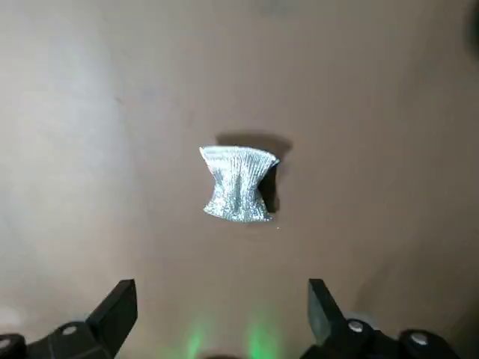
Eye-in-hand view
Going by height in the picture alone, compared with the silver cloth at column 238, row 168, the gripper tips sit lower.
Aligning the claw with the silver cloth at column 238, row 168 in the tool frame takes 0.5 cm to the right and 4.7 cm up.
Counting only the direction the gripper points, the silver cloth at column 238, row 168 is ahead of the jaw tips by 18.9 cm.
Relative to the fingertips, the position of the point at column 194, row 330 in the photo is lower.
